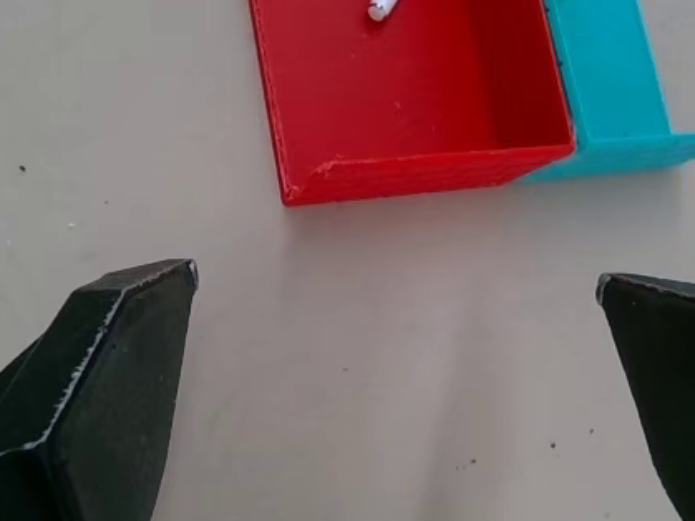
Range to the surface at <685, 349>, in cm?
8.0 cm.
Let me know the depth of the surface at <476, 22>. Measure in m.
0.201 m.
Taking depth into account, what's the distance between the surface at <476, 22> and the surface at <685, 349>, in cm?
14.8 cm.
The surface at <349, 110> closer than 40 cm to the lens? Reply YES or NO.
YES.
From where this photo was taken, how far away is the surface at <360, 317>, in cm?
17.4 cm.
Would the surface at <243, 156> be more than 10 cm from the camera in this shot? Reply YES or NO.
YES.
